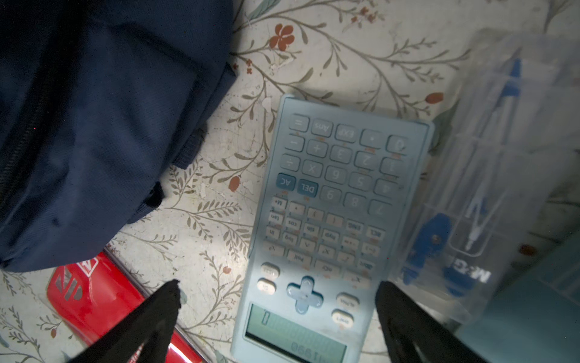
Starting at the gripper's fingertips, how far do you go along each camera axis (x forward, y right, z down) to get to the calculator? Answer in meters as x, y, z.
(0.017, 0.036, -0.058)
